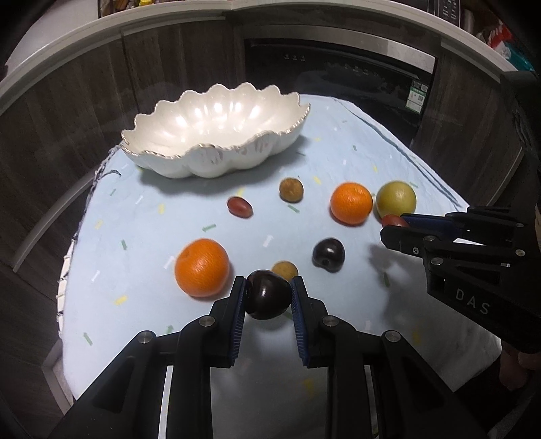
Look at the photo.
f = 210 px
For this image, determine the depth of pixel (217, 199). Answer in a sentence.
It's about 9.1 in away.

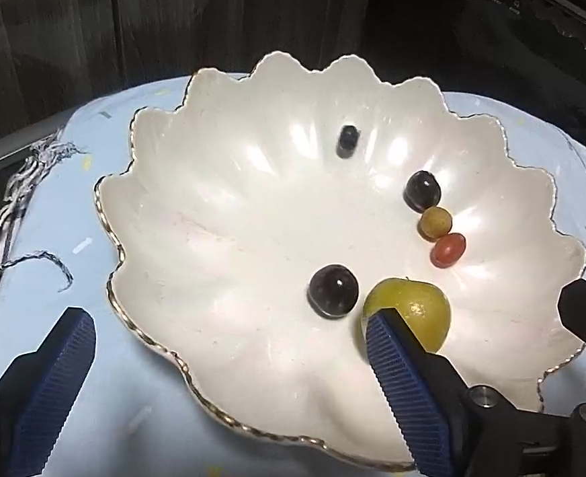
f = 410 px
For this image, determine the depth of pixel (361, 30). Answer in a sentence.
It's about 24.3 in away.

